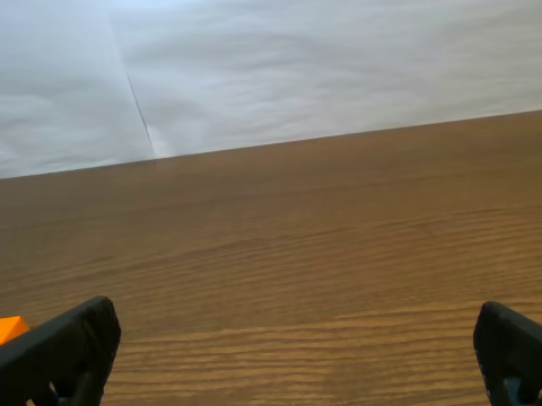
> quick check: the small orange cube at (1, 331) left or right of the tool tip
left
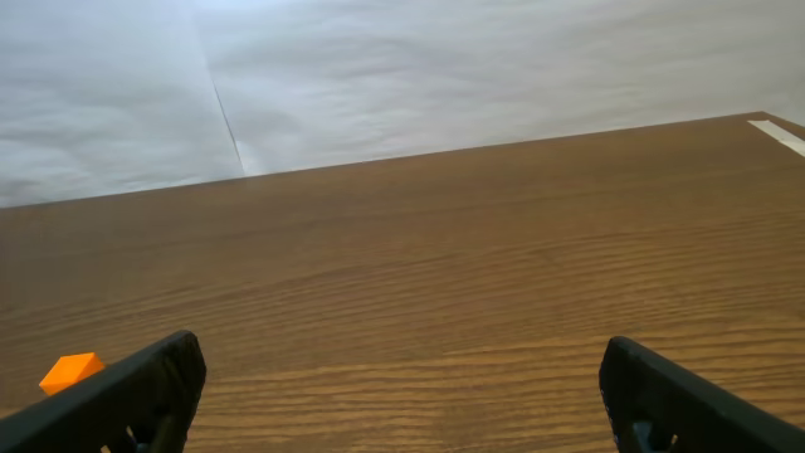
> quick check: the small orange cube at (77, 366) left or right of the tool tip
left
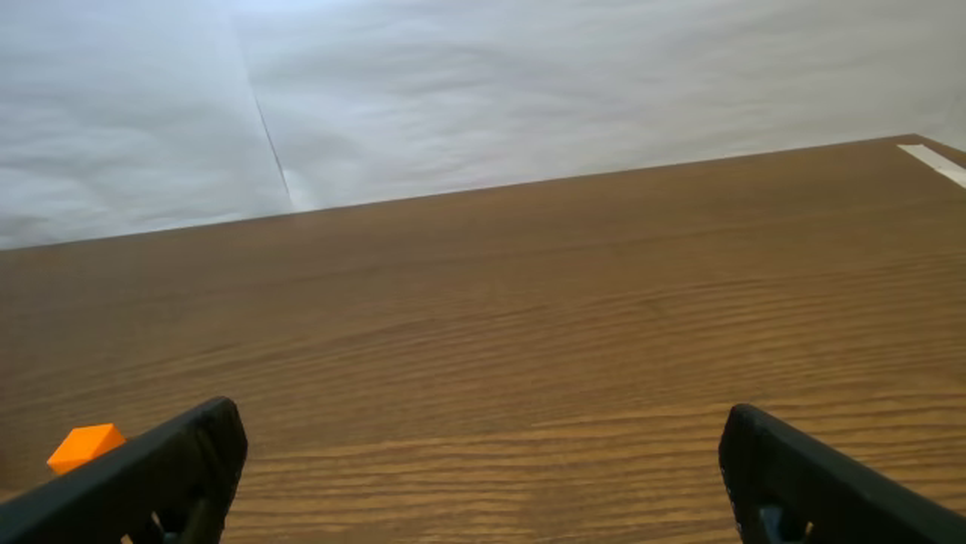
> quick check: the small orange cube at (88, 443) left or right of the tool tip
left
